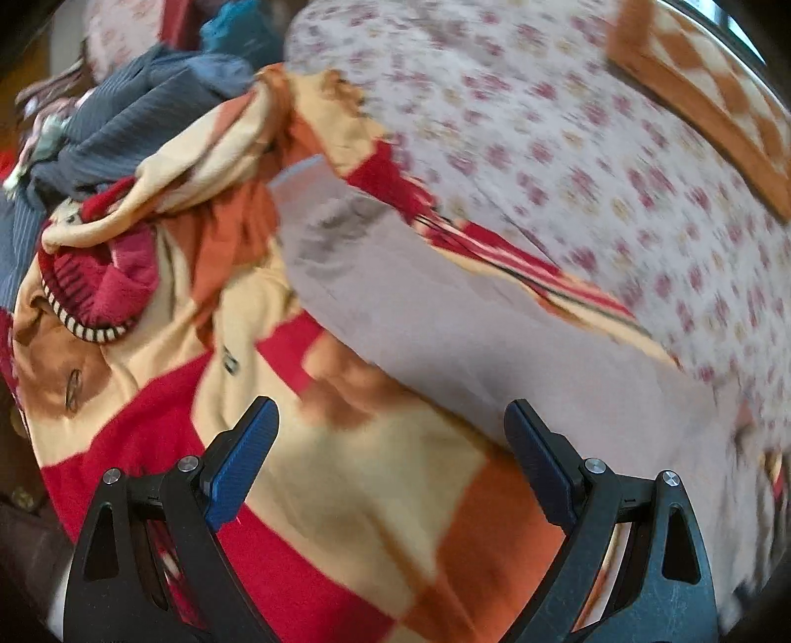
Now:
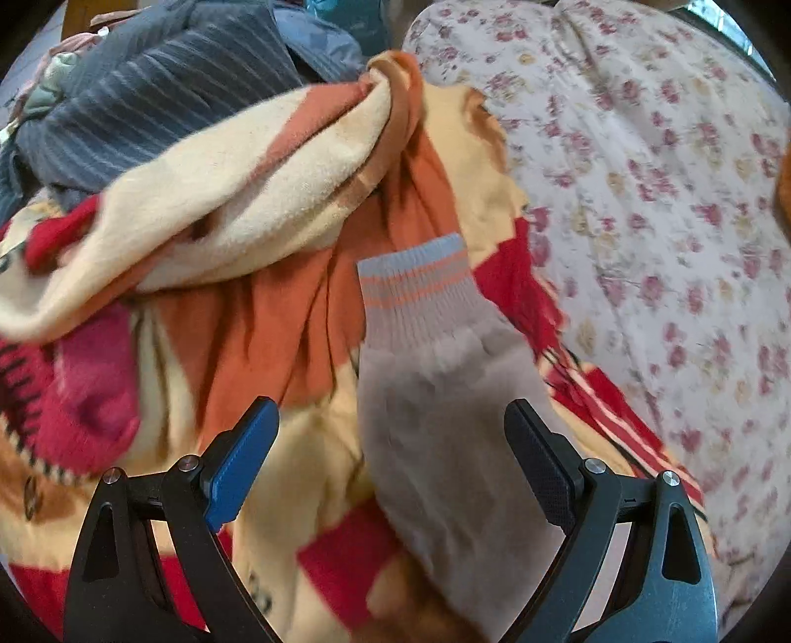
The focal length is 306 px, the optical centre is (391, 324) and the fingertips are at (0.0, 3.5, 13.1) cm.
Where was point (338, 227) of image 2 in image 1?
[252, 167]
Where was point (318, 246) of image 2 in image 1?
[243, 179]
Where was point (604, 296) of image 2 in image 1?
[460, 173]
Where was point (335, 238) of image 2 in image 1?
[253, 174]
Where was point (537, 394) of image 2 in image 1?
[414, 240]
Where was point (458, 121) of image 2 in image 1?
[318, 95]
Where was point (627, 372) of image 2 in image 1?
[500, 220]
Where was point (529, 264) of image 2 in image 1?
[396, 170]
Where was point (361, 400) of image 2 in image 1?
[285, 257]
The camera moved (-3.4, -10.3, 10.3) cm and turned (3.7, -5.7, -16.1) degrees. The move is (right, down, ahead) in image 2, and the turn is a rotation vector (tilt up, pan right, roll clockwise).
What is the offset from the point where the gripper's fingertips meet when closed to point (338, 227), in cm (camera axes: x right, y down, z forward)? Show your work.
Same point in image 1: (252, 167)
Lens distortion: too large to triangulate
Depth by eye ≈ 14.4 cm
Right of the camera ≈ -2.6 cm
Down from the camera ≈ -4.8 cm
Offset = (right, down, depth) - fingertips = (-2.6, -4.8, 14.4) - (0.0, 3.5, 13.1) = (-2.6, -8.3, 1.3) cm
If I closed now, would that point be between the fingertips? no
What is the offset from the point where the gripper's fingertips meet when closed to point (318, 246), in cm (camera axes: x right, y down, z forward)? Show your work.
Same point in image 1: (243, 179)
Lens distortion: too large to triangulate
Depth by eye ≈ 13.8 cm
Right of the camera ≈ -3.4 cm
Down from the camera ≈ -3.7 cm
Offset = (right, down, depth) - fingertips = (-3.4, -3.7, 13.8) - (0.0, 3.5, 13.1) = (-3.4, -7.2, 0.7) cm
If I closed now, would that point be between the fingertips? no
